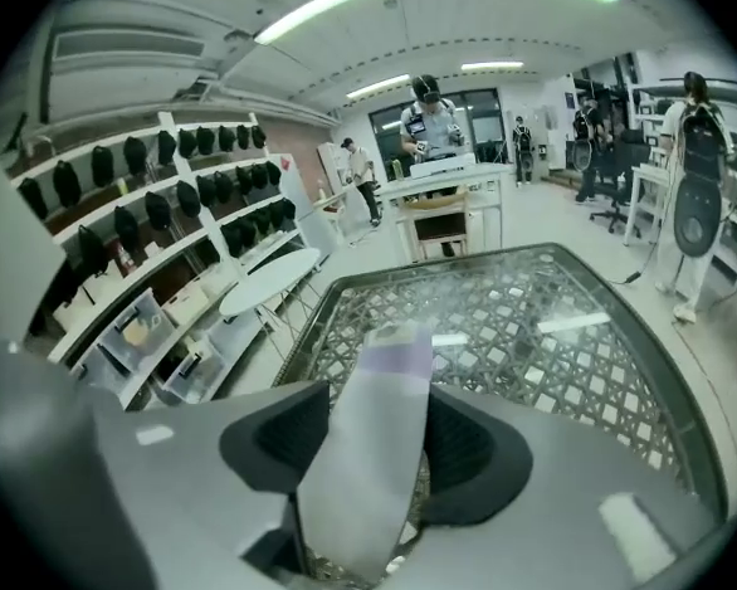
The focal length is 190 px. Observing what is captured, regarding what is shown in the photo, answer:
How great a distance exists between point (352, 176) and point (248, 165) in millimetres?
2024

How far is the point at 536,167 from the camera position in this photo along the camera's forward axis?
111.94 inches

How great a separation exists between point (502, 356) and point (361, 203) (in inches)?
168.98

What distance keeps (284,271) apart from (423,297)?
0.601 metres

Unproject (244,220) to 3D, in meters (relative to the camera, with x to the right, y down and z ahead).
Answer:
(-1.032, -0.608, 1.352)

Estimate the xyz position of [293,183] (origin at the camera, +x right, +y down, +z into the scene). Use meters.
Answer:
(-0.917, -1.349, 2.005)

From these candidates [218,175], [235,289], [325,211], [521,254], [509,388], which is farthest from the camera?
[325,211]

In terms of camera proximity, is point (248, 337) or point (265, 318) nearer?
point (248, 337)

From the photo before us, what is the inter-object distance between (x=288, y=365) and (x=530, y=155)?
5.442 meters

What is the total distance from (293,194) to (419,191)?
5.532 ft

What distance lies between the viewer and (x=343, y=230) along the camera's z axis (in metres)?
3.367

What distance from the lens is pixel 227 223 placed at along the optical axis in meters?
1.247

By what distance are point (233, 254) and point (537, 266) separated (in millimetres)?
1743

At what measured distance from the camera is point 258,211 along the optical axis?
151.1 cm

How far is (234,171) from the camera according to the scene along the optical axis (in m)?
1.261

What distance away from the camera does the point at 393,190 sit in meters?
0.992

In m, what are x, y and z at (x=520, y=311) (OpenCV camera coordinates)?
(0.253, 0.029, 0.262)

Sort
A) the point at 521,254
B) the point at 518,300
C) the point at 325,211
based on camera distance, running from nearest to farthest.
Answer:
the point at 518,300 → the point at 521,254 → the point at 325,211

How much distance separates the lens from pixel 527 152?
2704 mm

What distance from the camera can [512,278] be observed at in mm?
320

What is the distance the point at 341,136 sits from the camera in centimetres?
397.5

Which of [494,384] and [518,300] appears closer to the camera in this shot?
[494,384]

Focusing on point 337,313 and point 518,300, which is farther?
point 337,313
